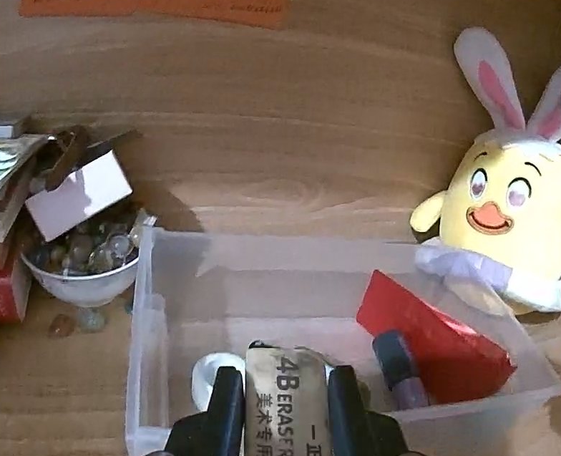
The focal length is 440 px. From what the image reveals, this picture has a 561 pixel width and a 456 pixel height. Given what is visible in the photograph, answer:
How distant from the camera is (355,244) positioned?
330 millimetres

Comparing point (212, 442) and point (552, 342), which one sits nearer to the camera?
point (212, 442)

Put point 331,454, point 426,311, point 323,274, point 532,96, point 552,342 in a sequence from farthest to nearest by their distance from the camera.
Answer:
point 532,96 > point 552,342 > point 323,274 > point 426,311 > point 331,454

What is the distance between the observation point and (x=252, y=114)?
369 millimetres

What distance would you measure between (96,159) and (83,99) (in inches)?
2.92

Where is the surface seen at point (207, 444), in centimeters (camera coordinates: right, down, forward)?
(-1.4, 4.2, 7.7)

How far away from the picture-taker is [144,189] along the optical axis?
1.220ft

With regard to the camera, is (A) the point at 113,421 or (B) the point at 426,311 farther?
(B) the point at 426,311

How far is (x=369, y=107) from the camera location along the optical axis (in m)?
0.396

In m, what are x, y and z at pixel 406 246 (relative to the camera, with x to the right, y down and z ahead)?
(0.101, 0.014, 0.342)

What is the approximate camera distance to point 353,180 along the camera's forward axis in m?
0.434

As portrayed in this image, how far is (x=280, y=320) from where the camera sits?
351 mm

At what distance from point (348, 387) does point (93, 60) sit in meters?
0.309

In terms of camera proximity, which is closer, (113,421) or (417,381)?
(113,421)

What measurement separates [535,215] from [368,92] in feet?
0.610

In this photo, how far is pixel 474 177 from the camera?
0.386 meters

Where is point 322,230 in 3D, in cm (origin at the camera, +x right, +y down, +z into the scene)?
(4.3, 0.3, 45.3)

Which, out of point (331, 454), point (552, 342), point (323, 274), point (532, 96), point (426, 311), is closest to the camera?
point (331, 454)

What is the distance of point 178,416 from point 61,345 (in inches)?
4.17

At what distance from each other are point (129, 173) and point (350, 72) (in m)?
0.212

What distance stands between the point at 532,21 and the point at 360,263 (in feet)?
1.092

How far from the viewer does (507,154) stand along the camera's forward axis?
358 mm

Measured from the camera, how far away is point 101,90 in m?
0.318
